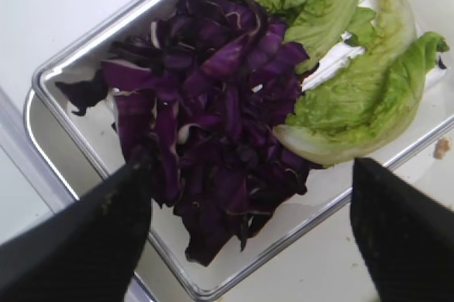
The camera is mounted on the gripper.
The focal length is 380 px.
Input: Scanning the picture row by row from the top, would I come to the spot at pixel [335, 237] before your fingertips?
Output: No
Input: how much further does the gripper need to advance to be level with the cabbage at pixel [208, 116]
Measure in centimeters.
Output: Roughly 8.0 cm
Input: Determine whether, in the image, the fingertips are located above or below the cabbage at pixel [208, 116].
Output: Below
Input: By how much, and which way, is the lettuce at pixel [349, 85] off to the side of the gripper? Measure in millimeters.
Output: Right by 56 mm
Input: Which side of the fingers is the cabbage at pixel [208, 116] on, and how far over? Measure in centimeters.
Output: Left by 2.1 cm
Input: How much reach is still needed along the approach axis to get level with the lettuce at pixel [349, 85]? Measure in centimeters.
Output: Roughly 9.6 cm
